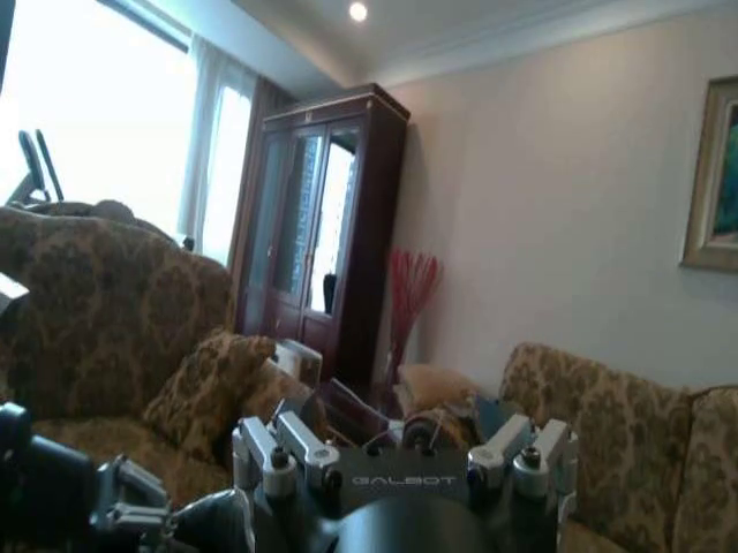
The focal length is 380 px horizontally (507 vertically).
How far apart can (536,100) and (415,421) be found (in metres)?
1.693

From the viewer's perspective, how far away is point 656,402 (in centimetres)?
150.9

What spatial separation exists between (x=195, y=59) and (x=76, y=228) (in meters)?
2.632

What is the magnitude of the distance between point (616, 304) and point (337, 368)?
1.725 meters

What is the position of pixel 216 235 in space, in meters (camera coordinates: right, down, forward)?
(-1.567, -0.355, 3.734)

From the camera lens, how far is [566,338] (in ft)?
6.637

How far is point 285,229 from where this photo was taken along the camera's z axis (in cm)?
335.6

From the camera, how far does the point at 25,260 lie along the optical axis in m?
1.256

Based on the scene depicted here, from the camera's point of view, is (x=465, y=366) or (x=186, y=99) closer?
(x=465, y=366)

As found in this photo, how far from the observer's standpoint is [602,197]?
1.986m

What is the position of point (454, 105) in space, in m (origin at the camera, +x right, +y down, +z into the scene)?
(0.594, -0.968, 2.718)

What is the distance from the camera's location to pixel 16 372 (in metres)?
1.219

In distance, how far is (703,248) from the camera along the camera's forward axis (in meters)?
1.674

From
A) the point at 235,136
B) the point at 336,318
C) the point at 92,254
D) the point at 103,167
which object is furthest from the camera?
the point at 235,136

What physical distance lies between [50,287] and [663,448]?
231.9cm

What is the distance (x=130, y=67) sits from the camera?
10.625ft

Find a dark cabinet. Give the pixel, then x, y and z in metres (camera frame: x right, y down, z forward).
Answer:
[324,230], at (-0.382, -0.308, 2.959)

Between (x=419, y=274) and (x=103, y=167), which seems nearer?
(x=419, y=274)
